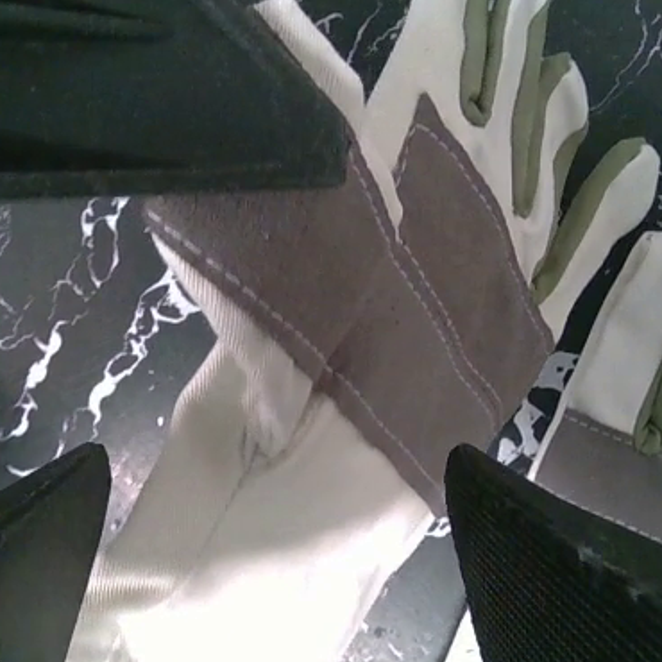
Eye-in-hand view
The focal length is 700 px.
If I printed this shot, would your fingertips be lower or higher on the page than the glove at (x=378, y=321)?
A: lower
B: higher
A
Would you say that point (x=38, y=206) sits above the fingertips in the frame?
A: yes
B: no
A
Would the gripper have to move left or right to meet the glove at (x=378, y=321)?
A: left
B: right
B
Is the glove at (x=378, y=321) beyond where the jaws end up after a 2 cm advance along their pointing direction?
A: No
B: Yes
B
